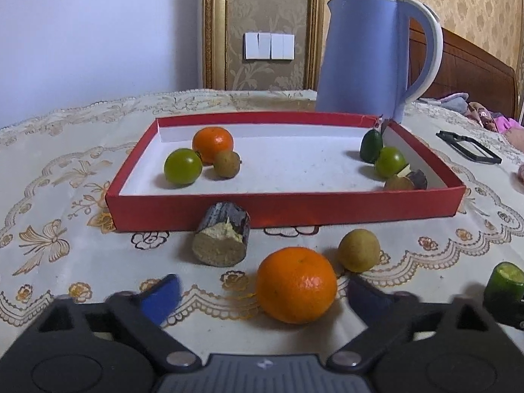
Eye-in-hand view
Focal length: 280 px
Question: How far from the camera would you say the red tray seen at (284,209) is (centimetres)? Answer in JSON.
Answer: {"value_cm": 20.7}

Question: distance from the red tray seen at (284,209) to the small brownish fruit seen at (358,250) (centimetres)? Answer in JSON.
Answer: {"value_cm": 6.4}

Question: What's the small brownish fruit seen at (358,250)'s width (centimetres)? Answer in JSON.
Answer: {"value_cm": 3.0}

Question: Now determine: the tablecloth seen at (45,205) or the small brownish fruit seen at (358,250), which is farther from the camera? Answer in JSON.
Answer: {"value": "tablecloth"}

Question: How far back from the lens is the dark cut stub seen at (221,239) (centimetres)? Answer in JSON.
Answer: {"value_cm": 16.9}

